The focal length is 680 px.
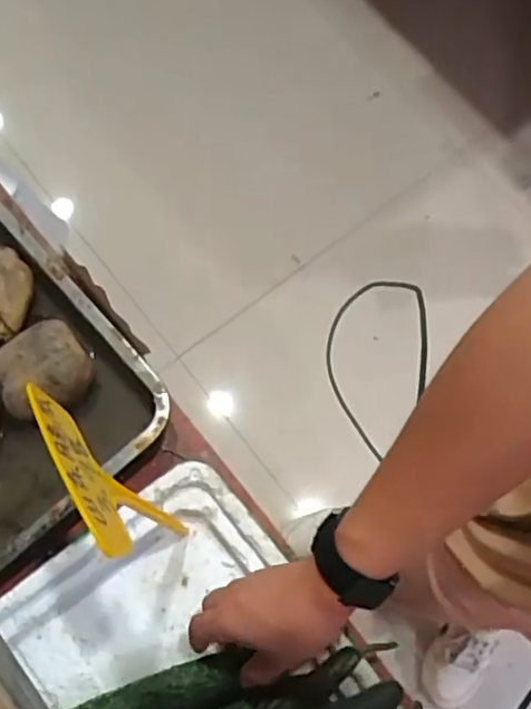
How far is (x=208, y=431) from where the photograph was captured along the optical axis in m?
1.438

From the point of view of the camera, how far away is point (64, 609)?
549 millimetres

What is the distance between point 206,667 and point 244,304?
1.045 m

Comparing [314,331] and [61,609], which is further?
[314,331]

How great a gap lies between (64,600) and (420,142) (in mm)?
1506

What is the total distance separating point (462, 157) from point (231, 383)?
79.7 centimetres

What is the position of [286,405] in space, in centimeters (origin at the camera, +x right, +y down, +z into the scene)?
(4.3, 12.0, 150.0)

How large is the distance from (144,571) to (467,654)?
0.843 meters

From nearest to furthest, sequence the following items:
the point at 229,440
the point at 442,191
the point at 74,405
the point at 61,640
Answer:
the point at 61,640 → the point at 74,405 → the point at 229,440 → the point at 442,191

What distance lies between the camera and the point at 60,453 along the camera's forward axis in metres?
0.366

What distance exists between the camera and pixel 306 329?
151.4 centimetres

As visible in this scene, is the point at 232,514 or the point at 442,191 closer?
the point at 232,514

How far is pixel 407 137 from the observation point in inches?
68.69

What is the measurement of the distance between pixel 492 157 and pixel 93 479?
1521mm

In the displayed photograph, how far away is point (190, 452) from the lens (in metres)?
0.627

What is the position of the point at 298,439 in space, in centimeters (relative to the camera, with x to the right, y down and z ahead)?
(7.0, 19.4, 149.6)

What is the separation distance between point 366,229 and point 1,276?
3.478 feet

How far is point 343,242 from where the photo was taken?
155.8cm

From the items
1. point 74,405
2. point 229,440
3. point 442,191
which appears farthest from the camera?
point 442,191

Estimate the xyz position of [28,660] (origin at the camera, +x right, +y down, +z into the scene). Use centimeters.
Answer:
(-19.9, 25.7, 52.8)

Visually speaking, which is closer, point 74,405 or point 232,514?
point 232,514

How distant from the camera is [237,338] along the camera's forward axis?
147.9 cm

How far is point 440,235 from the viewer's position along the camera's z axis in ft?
5.156
